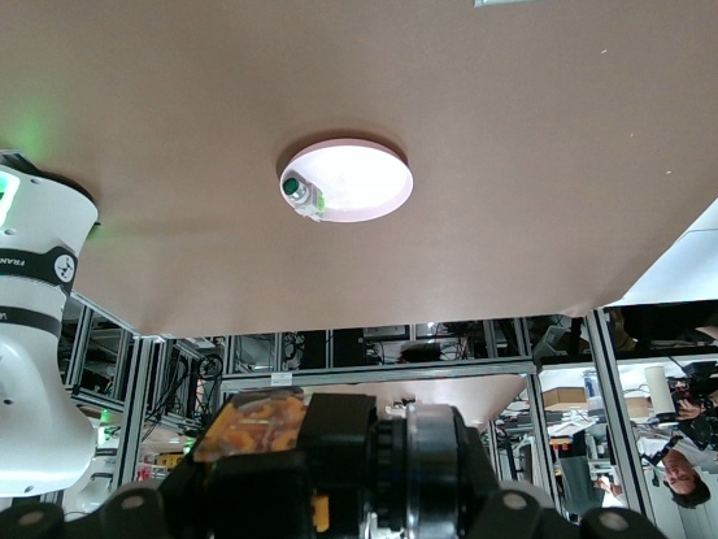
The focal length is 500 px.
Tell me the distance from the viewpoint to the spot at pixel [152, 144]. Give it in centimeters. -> 63.5 cm
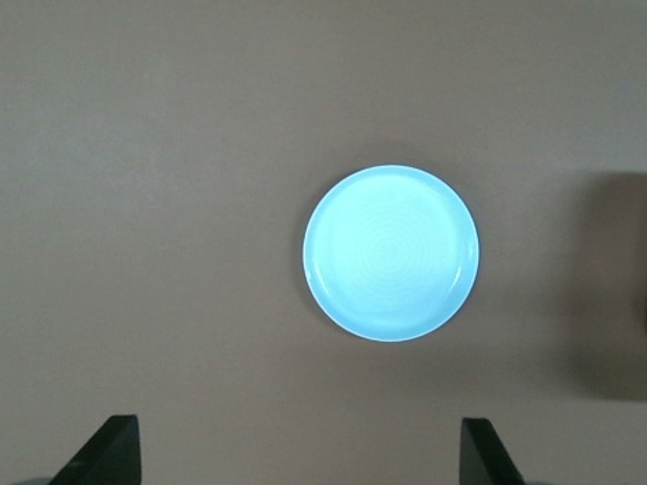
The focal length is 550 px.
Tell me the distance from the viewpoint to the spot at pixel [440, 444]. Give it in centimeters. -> 60.3 cm
